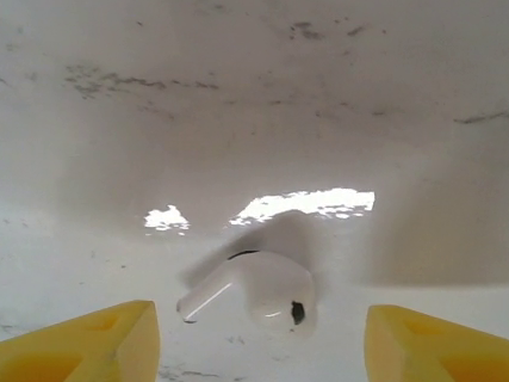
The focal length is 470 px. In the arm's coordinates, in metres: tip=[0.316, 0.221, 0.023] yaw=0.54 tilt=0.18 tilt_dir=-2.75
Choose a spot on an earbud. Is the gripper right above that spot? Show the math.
Earbud: at (279, 289)
Spot straight below the gripper: (269, 295)
Offset right in the picture ≈ 0.003 m
Offset up in the picture ≈ 0.001 m
Picture right, in the arm's axes = (cos(yaw), sin(yaw)) = (cos(0.54), sin(0.54)) = (0.858, 0.514)
Picture up, in the arm's axes = (-sin(yaw), cos(yaw)) = (-0.514, 0.858)
Move = offset right × picture right + offset up × picture up = 0.003 × (0.858, 0.514) + 0.001 × (-0.514, 0.858) = (0.002, 0.002) m
New position = tip + move = (0.316, 0.221) + (0.002, 0.002) = (0.318, 0.223) m
Distance to move = √(0.002² + 0.002²) = 0.003 m
Lined up (within 0.02 m)? 0.003 < 0.02, so yes
